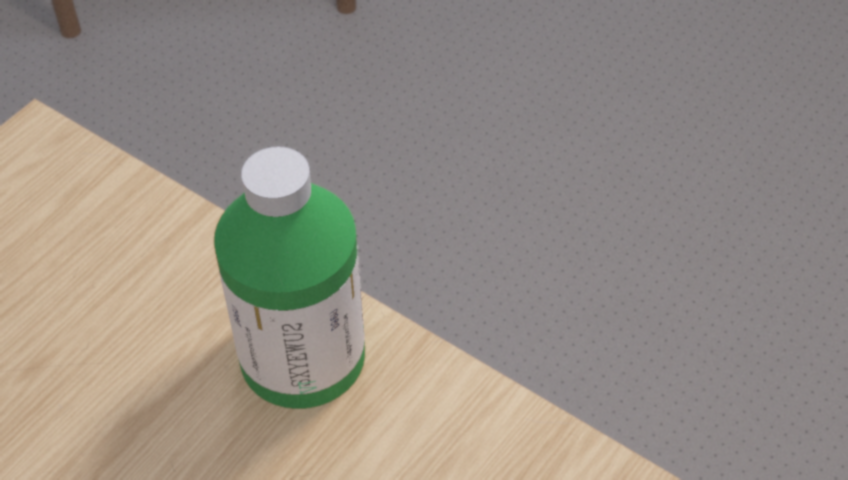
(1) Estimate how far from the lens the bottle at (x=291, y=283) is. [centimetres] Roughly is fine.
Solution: It's roughly 60 centimetres from the lens.
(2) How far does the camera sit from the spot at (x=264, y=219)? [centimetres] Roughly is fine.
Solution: About 59 centimetres from the camera.
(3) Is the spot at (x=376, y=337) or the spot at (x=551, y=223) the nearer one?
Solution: Looks like the spot at (x=376, y=337).
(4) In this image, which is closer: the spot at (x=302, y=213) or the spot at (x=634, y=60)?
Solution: Looks like the spot at (x=302, y=213).
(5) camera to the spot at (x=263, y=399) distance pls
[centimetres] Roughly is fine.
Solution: Around 68 centimetres.
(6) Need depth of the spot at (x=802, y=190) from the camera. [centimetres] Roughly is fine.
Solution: Roughly 160 centimetres.
